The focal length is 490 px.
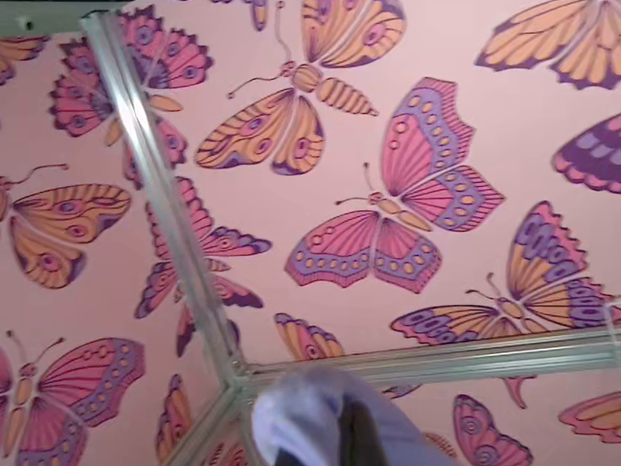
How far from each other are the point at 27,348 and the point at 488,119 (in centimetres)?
54.8

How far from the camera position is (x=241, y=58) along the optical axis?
2.023 feet

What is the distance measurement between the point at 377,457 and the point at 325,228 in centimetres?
58.5

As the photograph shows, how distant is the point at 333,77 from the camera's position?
0.579 metres

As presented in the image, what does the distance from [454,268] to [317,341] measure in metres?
0.228

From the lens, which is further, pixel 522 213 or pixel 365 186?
pixel 365 186

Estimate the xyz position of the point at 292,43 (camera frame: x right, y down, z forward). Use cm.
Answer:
(-2.2, -22.0, 58.1)

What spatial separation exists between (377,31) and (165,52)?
0.985ft

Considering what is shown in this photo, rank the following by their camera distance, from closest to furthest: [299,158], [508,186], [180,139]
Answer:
[508,186]
[299,158]
[180,139]

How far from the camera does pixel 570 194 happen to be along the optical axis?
20.78 inches

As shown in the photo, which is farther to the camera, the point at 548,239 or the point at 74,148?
the point at 74,148

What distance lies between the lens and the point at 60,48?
639 millimetres

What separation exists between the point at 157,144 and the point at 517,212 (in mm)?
491

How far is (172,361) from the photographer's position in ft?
2.423

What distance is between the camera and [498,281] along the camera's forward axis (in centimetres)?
60.2

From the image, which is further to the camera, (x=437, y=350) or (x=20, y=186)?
(x=437, y=350)

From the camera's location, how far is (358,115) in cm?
58.6

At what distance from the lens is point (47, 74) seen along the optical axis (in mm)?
618

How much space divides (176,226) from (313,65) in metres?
0.311

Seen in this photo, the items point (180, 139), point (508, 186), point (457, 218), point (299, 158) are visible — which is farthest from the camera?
point (180, 139)

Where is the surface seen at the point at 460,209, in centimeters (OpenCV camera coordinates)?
(18.1, -3.0, 58.5)

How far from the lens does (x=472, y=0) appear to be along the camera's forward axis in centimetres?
48.3

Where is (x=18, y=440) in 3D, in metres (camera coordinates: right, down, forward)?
(-0.290, 0.188, 0.545)
